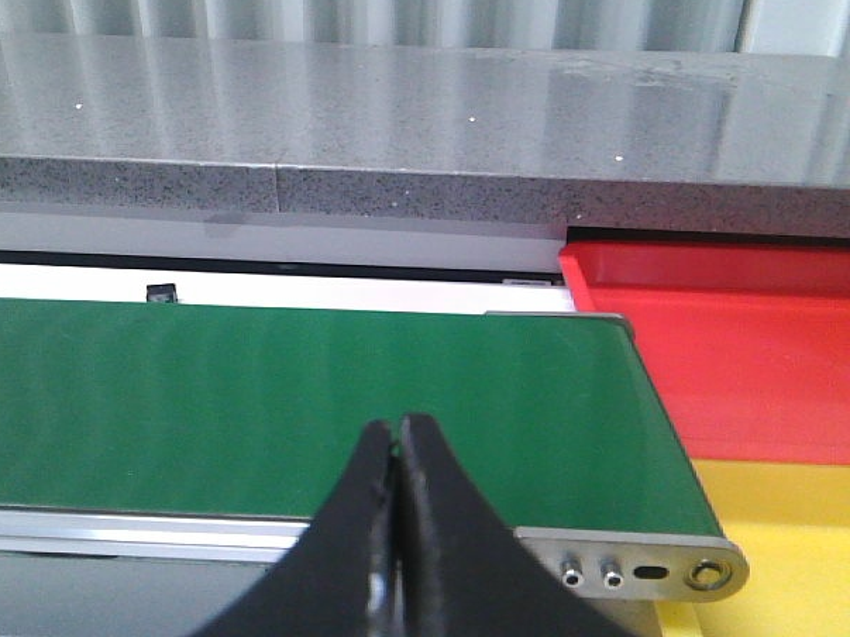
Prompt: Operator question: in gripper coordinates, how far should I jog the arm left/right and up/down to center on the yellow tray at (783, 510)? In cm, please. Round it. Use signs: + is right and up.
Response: (+18, -15)

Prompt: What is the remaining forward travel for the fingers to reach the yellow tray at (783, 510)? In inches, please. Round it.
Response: 7

